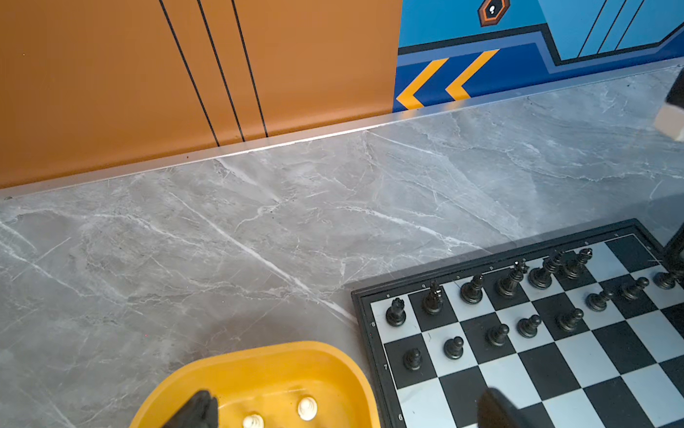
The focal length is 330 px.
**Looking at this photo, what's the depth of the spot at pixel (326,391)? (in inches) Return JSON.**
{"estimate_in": 10.7}

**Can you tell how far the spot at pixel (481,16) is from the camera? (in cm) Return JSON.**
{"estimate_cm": 45.3}

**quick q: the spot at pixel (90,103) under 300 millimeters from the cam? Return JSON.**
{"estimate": false}

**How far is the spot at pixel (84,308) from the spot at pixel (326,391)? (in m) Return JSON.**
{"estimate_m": 0.259}

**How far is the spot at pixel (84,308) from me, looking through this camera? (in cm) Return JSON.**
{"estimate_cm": 33.4}

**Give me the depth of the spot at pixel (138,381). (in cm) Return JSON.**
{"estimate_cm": 29.1}

